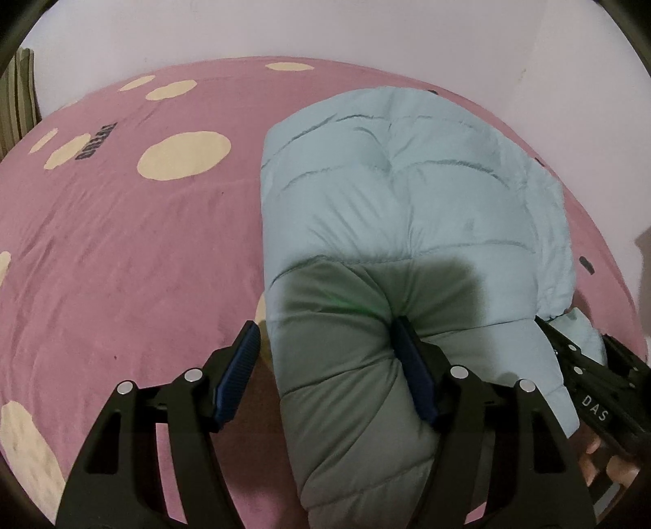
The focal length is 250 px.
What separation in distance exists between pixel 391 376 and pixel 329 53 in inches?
29.37

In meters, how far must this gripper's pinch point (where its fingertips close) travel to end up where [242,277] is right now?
0.057

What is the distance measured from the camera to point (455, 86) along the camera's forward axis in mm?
585

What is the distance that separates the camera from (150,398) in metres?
0.061

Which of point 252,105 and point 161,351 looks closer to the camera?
point 161,351

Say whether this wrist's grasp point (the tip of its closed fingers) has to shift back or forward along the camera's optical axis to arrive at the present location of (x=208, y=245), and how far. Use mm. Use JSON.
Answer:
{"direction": "forward", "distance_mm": 21}

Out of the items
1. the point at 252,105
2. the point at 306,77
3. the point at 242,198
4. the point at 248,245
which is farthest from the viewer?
the point at 306,77

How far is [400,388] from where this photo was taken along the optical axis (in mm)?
80

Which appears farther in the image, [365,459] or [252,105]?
[252,105]

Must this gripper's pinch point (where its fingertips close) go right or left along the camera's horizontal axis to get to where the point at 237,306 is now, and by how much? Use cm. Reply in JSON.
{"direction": "left", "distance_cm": 4.8}

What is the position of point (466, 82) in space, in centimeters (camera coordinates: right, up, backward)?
(46.4, 59.7, -56.5)

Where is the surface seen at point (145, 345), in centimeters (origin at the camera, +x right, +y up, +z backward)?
(-9.4, -4.2, -10.2)

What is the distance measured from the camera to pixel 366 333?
0.311 ft

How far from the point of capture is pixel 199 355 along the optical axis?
10.8cm

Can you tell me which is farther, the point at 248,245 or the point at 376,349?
the point at 248,245

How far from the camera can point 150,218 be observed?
15.5 cm

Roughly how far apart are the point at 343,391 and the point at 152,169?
0.245 metres

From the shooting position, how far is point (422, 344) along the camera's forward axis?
8.7 cm

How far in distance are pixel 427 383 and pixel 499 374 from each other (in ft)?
0.128

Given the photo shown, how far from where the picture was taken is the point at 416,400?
0.072 metres

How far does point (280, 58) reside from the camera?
471mm

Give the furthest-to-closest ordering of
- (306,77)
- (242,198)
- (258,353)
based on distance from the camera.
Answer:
(306,77), (242,198), (258,353)

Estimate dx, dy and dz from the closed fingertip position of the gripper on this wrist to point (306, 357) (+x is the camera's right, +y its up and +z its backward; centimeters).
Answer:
(-0.7, 0.0, 4.0)

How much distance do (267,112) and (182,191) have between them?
16.7 centimetres

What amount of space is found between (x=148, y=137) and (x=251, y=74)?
0.878 feet

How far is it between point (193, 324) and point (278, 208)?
7.8 centimetres

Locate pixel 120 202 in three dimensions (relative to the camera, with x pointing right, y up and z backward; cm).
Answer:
(-17.7, 5.4, -15.8)
